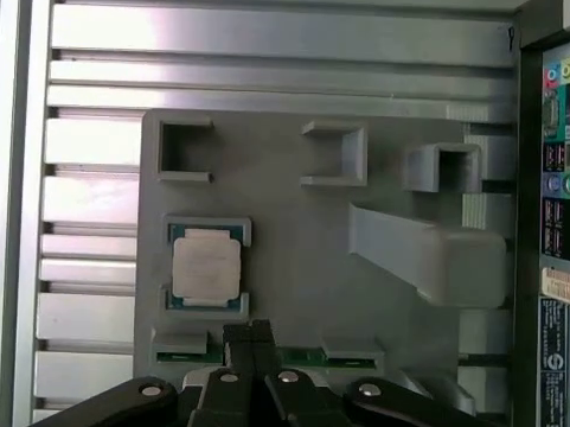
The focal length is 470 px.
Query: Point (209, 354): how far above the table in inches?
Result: 0.7 inches
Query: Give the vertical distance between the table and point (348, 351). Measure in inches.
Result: 0.8 inches
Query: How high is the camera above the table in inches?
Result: 12.6 inches
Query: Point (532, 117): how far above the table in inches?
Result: 0.6 inches
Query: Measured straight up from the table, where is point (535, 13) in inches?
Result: 1.2 inches
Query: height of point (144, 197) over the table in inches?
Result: 0.0 inches
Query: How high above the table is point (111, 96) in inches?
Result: 0.0 inches
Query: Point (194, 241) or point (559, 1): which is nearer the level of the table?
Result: Point (194, 241)
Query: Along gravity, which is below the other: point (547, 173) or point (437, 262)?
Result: Point (547, 173)
